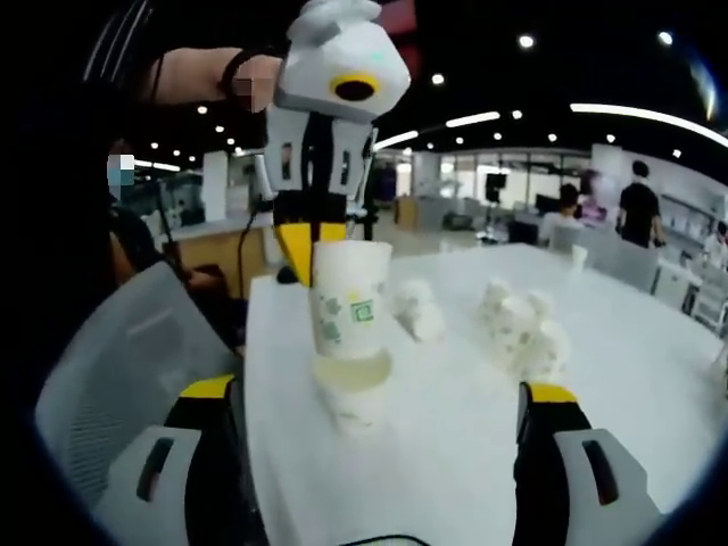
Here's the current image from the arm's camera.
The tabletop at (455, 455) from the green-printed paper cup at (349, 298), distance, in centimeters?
Somewhere around 17.8 cm.
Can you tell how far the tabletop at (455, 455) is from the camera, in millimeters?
Somewhere near 171 mm.
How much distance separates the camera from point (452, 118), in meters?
Roughly 3.957 m.
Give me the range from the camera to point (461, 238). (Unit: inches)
Around 187.1 in.
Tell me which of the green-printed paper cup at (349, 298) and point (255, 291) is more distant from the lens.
Point (255, 291) is the more distant one.
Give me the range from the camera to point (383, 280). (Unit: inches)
Roughly 7.1 in.
